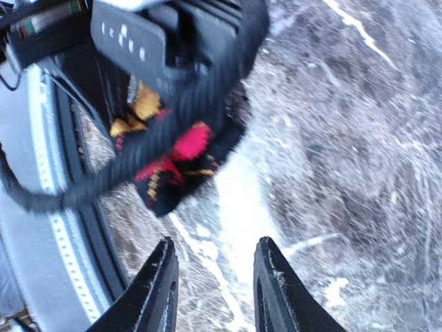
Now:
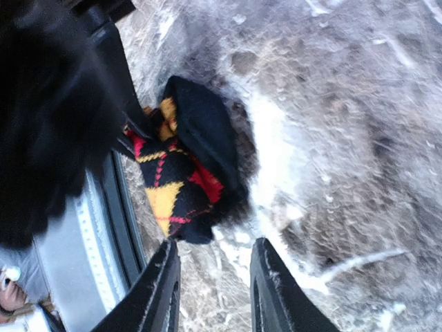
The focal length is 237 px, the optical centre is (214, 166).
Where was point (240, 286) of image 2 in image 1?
[206, 274]
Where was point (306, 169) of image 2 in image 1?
[251, 173]
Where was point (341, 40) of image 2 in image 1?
[281, 64]
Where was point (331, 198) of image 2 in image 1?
[274, 195]
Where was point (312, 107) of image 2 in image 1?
[255, 122]
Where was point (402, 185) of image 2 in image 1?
[332, 182]
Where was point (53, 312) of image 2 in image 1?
[31, 325]
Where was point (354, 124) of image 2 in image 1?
[290, 135]
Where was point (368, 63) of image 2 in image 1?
[303, 84]
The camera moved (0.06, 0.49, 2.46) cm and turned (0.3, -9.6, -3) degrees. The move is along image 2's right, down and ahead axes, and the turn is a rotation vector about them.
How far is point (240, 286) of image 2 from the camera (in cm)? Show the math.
Same point in image 1: (206, 274)
Lens distortion: too large to triangulate
Depth by eye ≈ 13.0 cm
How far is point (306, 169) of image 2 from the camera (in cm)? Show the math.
Same point in image 1: (251, 173)
Lens distortion: too large to triangulate
Depth by eye ≈ 10.6 cm
